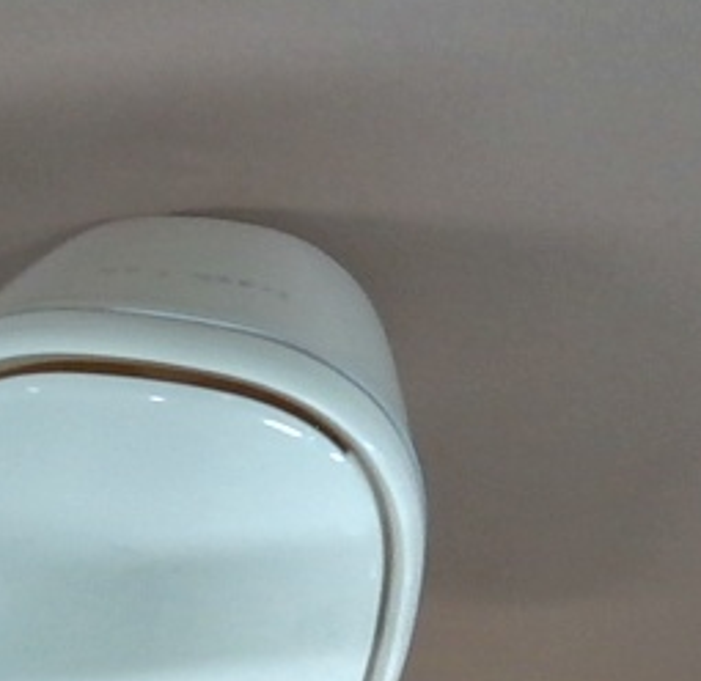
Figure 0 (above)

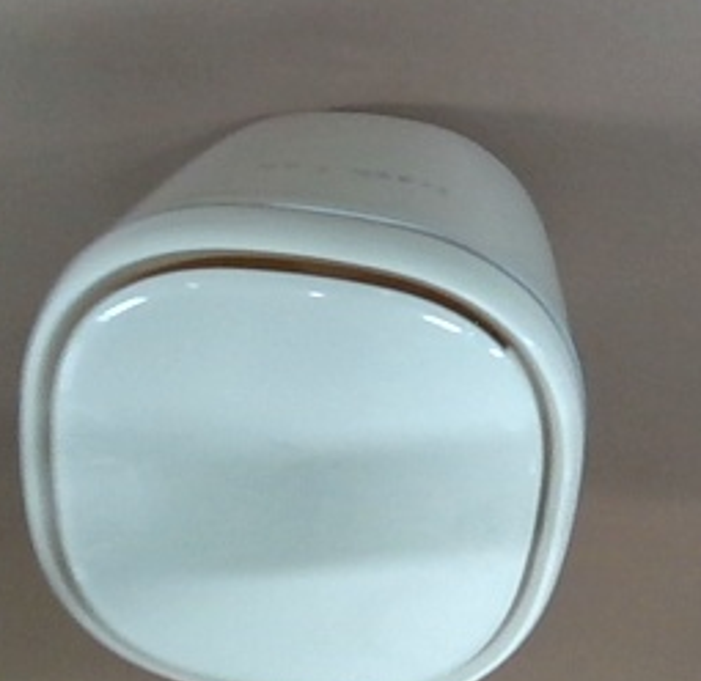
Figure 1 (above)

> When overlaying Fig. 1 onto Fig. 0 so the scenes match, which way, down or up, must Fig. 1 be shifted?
down
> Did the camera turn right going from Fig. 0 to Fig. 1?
no
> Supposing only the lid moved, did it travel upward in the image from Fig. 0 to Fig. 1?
yes
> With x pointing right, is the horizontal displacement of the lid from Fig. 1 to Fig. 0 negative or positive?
negative
